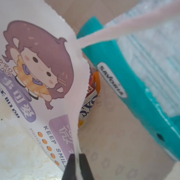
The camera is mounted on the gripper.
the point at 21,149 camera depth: 10 inches
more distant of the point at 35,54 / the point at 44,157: the point at 44,157
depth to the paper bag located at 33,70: 4 inches
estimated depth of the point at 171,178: 25 inches
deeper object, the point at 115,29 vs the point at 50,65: the point at 50,65
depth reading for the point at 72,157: 3 inches
